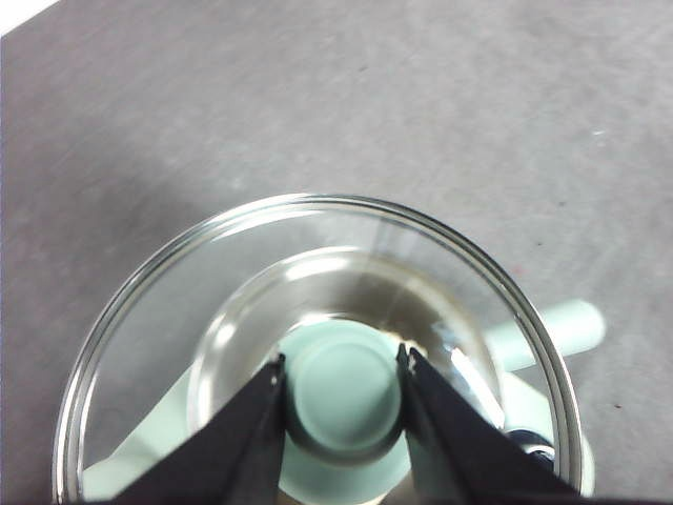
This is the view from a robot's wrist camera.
What depth does the camera see pixel (441, 398) at, in cm? Answer in JSON.
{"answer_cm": 9.4}
please estimate depth for pixel (530, 464)
Answer in cm. Answer in JSON.
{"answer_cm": 7.3}
Between pixel (267, 283) and pixel (245, 206), what's the distance, in cm? Answer in JSON.
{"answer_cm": 3.5}
How big is the depth gap between pixel (66, 271) and pixel (267, 283), in cm? Answer in JSON.
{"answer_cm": 18.9}
Does the camera see pixel (245, 206) at a greater distance than pixel (625, 278)? Answer in JSON.
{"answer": false}
Tell me how far into the scene pixel (48, 134) sits, measured from the camera. Answer in cm. Answer in JSON.
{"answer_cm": 42.9}
